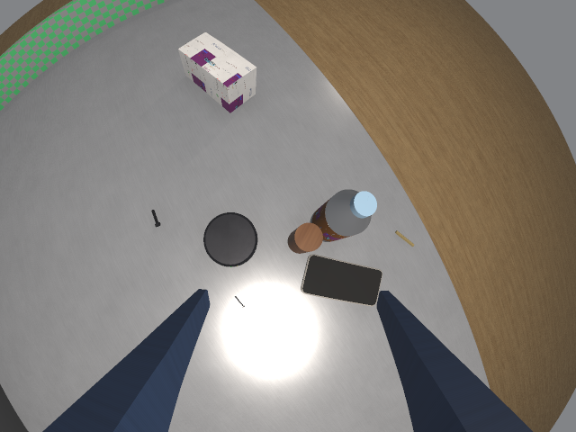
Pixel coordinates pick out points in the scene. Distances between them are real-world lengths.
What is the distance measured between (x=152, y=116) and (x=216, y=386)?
52.0cm

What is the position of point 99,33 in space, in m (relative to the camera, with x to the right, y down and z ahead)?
(-0.537, -0.519, 0.463)

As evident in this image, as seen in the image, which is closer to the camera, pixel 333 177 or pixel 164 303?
pixel 164 303

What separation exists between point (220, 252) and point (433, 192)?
62.00 inches

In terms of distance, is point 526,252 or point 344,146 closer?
point 344,146

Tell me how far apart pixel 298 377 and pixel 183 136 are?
0.484 metres

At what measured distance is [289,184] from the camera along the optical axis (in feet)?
1.476

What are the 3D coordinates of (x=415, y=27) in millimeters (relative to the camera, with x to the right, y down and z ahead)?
(1279, -1894, 1883)

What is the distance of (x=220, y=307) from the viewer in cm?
39.7

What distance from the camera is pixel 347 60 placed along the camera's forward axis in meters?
1.632

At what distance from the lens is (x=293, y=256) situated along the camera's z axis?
1.405 feet

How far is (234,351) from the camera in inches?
15.17

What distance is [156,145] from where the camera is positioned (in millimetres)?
430

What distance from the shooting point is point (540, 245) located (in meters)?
1.640

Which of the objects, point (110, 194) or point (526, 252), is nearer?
point (110, 194)

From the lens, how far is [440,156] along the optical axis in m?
1.586
